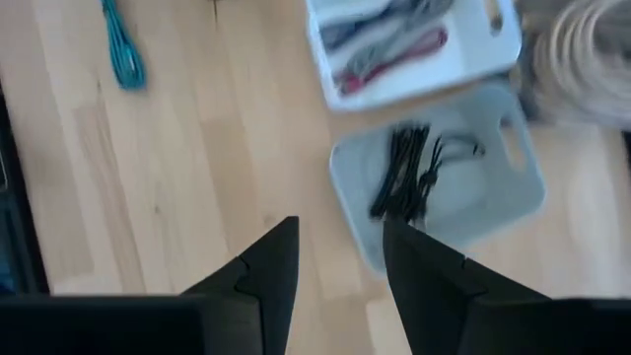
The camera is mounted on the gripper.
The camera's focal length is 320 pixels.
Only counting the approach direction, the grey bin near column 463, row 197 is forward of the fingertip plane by 25.9 centimetres.
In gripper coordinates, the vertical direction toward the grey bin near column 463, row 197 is down.
